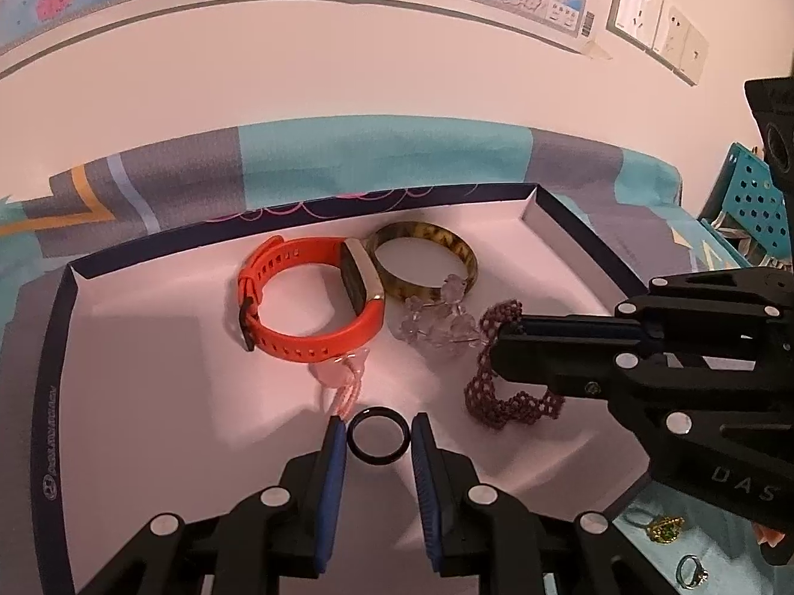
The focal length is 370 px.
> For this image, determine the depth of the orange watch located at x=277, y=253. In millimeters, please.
Its depth is about 175 mm.
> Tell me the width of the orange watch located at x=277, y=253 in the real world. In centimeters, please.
It's about 6.2 cm across.
